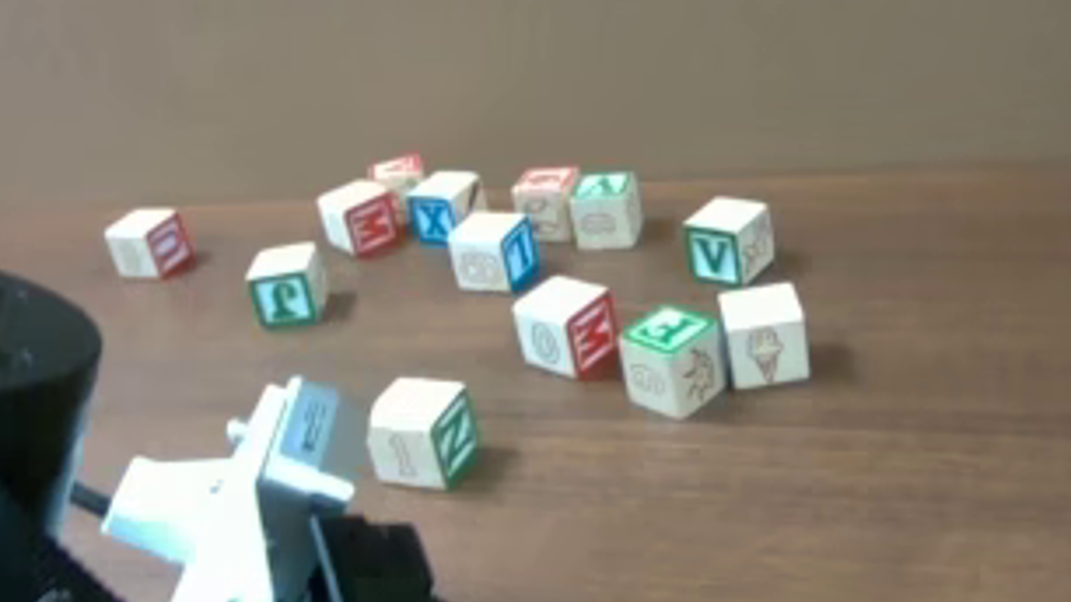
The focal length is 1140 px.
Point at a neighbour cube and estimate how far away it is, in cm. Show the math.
Pixel: (561, 313)
Opposite edges: (565, 278), (565, 372)
Span in pixels = 372 - 278 = 94 px
Real span ~ 4.0 cm
Distance from the camera = focal length * real span / span in pixels = 1140 * 4.0 / 94 = 48.5 cm
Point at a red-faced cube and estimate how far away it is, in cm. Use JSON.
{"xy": [358, 204], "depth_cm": 61.7}
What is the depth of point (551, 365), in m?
0.483
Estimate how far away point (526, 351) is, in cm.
49.1
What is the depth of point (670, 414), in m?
0.440
